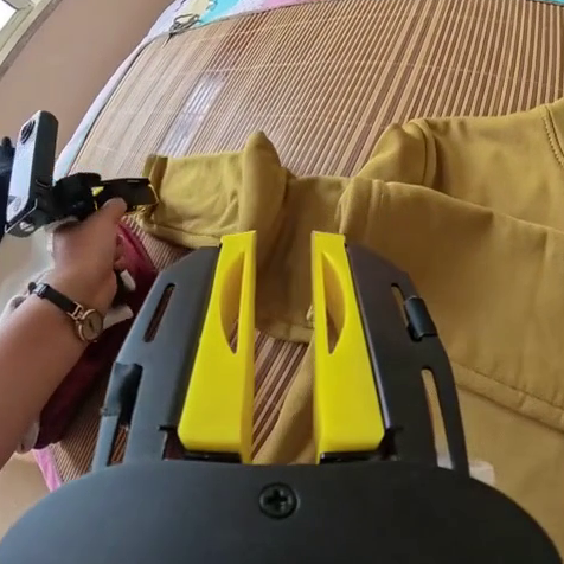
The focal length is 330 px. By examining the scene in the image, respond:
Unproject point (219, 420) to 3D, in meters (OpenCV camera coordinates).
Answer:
(-0.013, 0.029, 0.066)

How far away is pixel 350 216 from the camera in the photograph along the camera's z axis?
21.5cm

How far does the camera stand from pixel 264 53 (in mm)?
432

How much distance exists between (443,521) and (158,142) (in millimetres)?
579

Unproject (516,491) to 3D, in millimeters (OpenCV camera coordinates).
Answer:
(160, 149, 173)

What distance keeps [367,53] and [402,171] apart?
0.220 m

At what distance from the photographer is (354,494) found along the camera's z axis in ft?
0.161

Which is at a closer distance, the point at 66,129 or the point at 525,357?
the point at 525,357

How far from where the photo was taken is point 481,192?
0.233 m

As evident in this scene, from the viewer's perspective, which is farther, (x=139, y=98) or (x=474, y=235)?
(x=139, y=98)

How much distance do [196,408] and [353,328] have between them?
0.043 m

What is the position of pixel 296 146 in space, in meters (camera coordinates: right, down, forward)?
(0.017, -0.151, 0.350)

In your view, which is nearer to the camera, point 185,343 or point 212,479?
point 212,479

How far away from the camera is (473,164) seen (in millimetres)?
239

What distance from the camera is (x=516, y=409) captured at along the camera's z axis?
0.188m

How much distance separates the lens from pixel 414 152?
0.234 metres

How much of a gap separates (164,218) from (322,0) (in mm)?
429

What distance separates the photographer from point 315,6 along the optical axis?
41.2cm

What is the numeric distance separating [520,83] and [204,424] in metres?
0.378

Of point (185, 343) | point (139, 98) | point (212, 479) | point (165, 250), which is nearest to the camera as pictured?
point (212, 479)

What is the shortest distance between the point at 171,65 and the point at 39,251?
48.6 centimetres

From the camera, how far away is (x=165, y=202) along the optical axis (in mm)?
392

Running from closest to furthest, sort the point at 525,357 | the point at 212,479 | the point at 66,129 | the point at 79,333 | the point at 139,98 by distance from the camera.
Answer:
the point at 212,479 → the point at 525,357 → the point at 79,333 → the point at 139,98 → the point at 66,129
